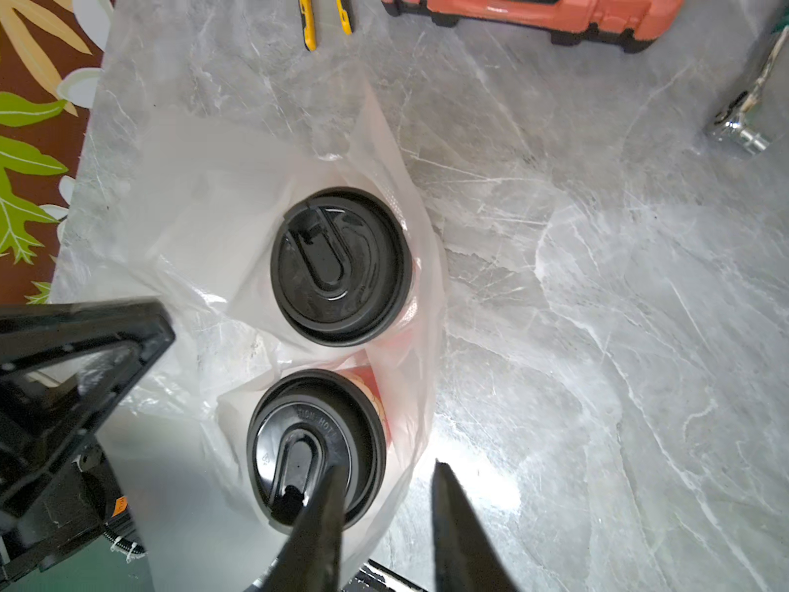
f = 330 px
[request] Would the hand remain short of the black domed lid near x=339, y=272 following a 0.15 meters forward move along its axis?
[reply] No
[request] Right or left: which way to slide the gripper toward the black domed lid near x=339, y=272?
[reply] Pretty sure it's left.
